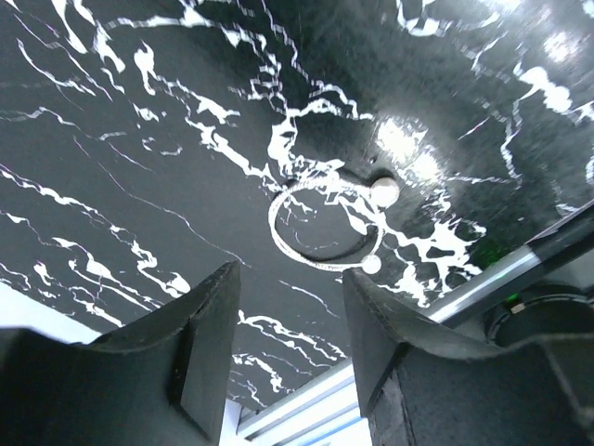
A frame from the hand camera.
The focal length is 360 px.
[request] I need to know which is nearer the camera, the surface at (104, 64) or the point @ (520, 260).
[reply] the surface at (104, 64)
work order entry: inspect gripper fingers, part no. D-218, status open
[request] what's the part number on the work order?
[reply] D-218
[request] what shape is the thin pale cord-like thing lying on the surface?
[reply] a rough loop
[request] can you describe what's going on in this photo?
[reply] a dark gripper with two fingers is held over a black marbled surface with white veins. a thin, pale cord-like loop with rounded ends lies on the surface just past the fingertips. there's a shiny metallic edge at the lower right and bright glare on the surface.
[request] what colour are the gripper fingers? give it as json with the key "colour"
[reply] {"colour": "black"}
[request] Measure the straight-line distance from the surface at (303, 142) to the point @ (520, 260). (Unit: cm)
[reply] about 15.3 centimetres
